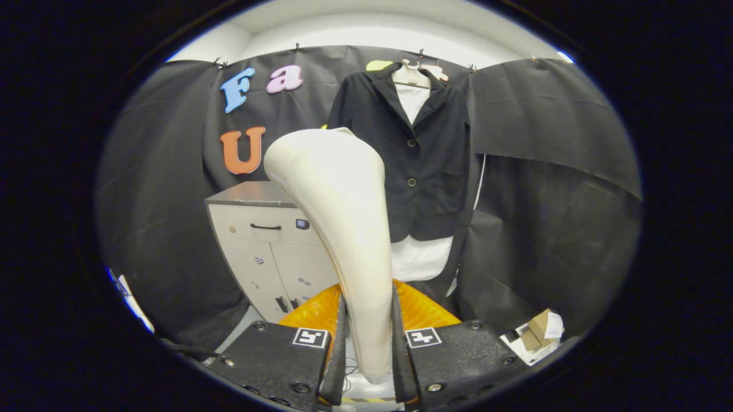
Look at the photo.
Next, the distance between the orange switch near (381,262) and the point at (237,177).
No orange switch in view, so I can't say.
